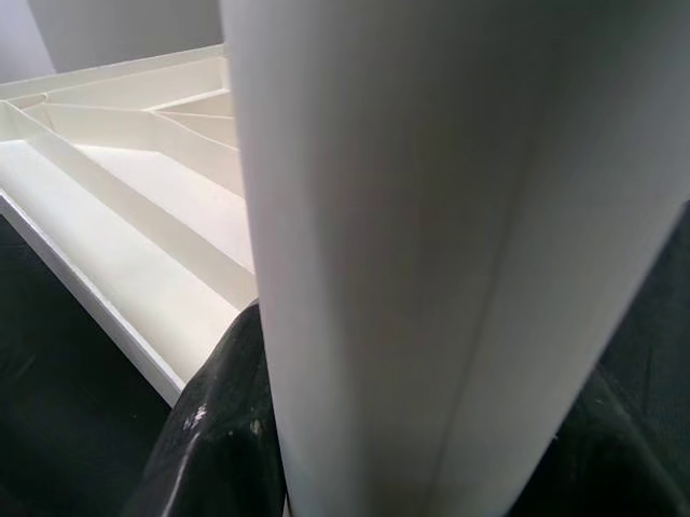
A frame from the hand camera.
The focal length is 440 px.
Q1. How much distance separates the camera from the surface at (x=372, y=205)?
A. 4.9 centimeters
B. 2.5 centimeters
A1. A. 4.9 centimeters

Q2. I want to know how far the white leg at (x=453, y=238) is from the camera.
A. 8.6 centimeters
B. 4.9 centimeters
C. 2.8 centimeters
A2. B. 4.9 centimeters

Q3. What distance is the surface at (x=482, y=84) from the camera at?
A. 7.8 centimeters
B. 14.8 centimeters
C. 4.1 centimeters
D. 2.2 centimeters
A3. C. 4.1 centimeters

